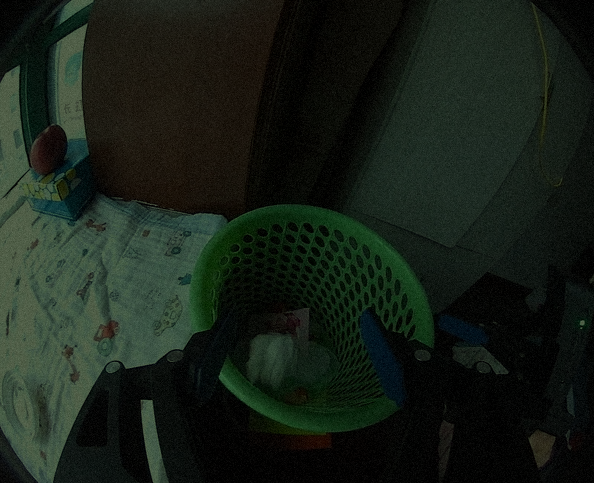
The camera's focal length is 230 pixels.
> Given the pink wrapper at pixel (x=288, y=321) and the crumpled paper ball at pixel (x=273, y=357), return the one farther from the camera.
The pink wrapper.
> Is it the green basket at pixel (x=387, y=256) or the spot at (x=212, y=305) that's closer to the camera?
The spot at (x=212, y=305).
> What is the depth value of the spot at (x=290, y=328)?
353 mm.
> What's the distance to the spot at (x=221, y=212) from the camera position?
312 mm.
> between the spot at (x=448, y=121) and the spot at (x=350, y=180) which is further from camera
The spot at (x=350, y=180).
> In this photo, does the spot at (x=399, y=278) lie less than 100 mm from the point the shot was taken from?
No.
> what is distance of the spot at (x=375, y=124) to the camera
418 mm.
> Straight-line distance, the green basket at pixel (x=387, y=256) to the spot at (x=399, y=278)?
35 mm.
